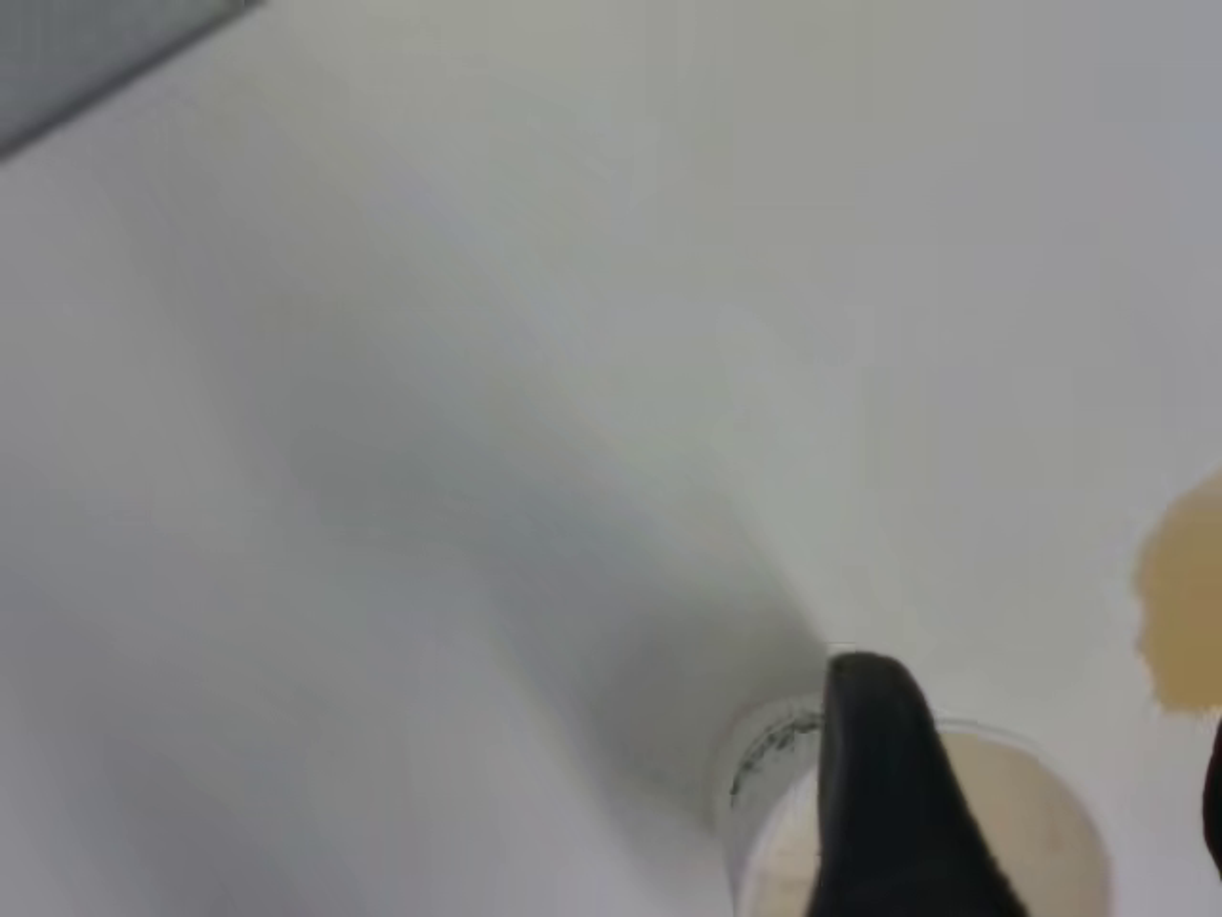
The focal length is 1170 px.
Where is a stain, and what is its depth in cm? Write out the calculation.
Position in the image: (1182, 612)
Edge pixels: (1178, 499), (1178, 711)
Size in the image = 711 - 499 = 212 px
True size ≈ 7.2 cm
Distance from the camera = focal length * true size / size in the image = 1170 * 7.2 / 212 = 39.7 cm
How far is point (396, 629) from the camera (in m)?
0.381
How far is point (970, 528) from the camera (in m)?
0.395
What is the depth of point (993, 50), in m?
0.386
